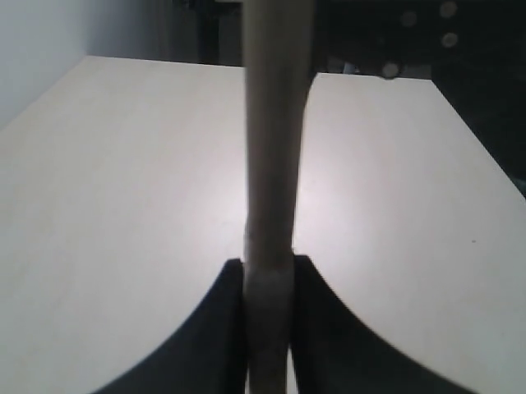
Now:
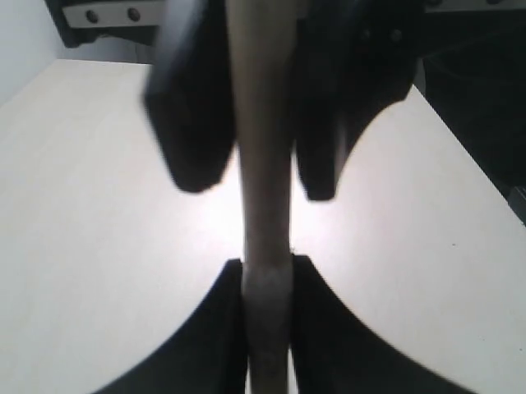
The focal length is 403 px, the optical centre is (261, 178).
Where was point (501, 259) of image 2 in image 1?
[522, 258]
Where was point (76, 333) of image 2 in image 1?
[111, 312]
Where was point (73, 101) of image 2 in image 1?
[103, 96]
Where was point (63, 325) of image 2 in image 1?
[99, 304]
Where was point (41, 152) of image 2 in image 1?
[74, 143]
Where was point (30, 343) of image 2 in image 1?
[69, 320]
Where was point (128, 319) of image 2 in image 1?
[160, 301]
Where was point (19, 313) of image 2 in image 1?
[57, 292]
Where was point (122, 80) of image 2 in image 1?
[149, 76]
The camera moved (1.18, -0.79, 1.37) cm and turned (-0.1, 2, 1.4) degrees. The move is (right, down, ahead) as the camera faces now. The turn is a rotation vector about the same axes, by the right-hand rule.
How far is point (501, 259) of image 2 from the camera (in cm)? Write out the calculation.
Match in image 1: (522, 258)
Lens distortion: small
Without the rotation = (522, 258) rotated by (0.1, -2, -1.4) degrees = (504, 249)
Parallax in y = 249 - 259 = -10 px
Pixels from centre = 249 - 178 = 71 px
Depth = (focal length · move down - pixels from centre · move ahead) / parallax = (403 · (-0.79) - 71 · 1.37) / (-10) = (-318.37 - 97.27) / (-10) = -415.64 / (-10) = 41.6 cm
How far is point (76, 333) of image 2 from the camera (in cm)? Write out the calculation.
Match in image 1: (111, 312)
Lens distortion: small
Without the rotation = (111, 312) rotated by (0.1, -2, -1.4) degrees = (98, 317)
Parallax in x = 98 - 76 = 22 px
Pixels from centre = 98 - 261 = -163 px
Depth = (focal length · move right - pixels from centre · move ahead) / parallax = (403 · 1.18 - (-163) · 1.37) / 22 = (475.54 - (-223.31)) / 22 = 698.85 / 22 = 31.8 cm
